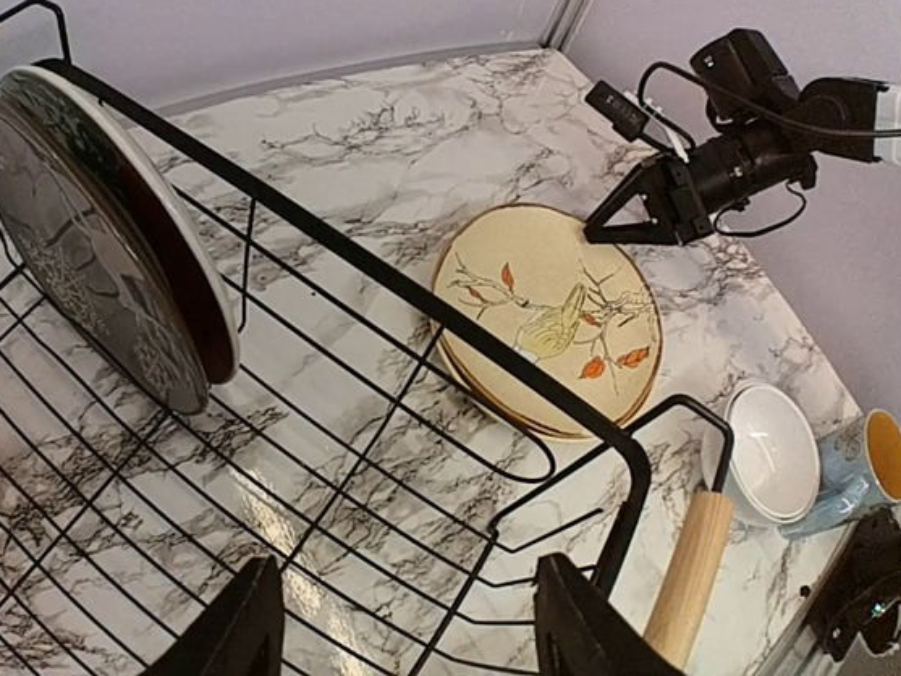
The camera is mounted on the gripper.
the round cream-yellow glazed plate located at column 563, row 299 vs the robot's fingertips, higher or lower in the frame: higher
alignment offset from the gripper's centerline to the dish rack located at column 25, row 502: 24.8 cm left, 14.8 cm down
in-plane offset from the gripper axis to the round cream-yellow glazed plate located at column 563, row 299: 12.8 cm right, 9.0 cm down
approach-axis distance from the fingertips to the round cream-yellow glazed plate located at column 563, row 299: 33.3 cm
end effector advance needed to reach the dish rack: 13.8 cm
